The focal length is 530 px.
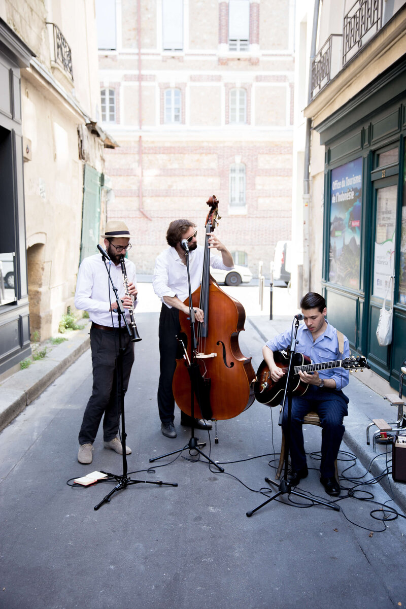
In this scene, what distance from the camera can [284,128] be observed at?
2641 cm

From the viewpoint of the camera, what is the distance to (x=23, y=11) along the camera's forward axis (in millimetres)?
7820

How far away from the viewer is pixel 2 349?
6480mm

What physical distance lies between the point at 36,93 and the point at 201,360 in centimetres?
604

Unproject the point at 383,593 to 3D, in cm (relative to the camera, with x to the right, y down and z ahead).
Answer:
(96, 153, 280)

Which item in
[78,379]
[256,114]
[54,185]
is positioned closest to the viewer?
[78,379]

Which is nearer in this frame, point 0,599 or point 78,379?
point 0,599

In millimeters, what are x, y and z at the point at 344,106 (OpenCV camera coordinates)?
(2127, -2972, 7918)

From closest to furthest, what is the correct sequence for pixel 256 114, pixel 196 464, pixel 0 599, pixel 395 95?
pixel 0 599 < pixel 196 464 < pixel 395 95 < pixel 256 114

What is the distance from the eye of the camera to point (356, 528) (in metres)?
3.46

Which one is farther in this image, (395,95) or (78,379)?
(78,379)

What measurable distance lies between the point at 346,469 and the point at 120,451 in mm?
1933

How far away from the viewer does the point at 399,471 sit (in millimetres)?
3812

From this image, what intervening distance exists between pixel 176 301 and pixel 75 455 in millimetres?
1629

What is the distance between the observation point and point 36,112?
8.45 meters

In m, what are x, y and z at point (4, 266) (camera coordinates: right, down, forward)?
(-2.55, -0.49, 6.79)

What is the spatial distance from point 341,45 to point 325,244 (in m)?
3.33

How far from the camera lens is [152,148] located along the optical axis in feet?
87.2

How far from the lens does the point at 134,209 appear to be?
26812mm

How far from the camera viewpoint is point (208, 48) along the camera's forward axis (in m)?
26.3

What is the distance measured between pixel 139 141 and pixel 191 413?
23880mm

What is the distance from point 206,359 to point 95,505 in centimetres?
148

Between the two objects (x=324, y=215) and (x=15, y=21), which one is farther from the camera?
(x=324, y=215)
